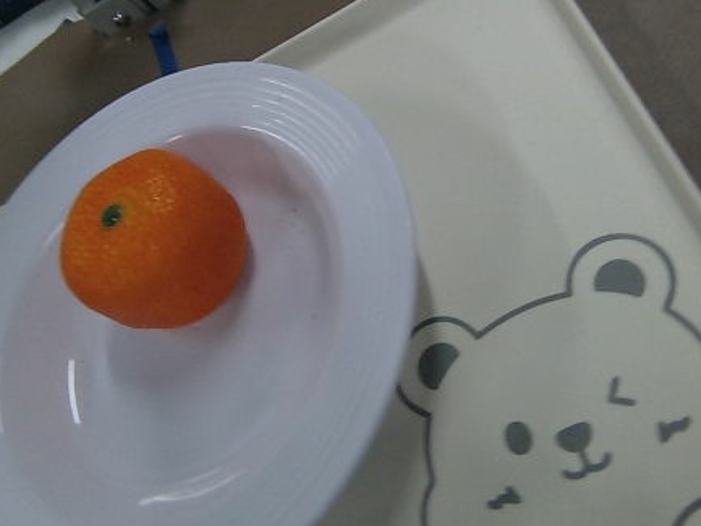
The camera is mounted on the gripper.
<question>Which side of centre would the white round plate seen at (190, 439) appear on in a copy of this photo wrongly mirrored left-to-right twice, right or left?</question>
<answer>Left</answer>
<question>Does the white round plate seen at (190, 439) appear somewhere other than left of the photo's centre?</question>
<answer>No</answer>
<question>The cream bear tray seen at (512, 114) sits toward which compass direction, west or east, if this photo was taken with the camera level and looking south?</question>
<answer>West</answer>
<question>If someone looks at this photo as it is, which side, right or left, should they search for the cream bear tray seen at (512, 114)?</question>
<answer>Right</answer>
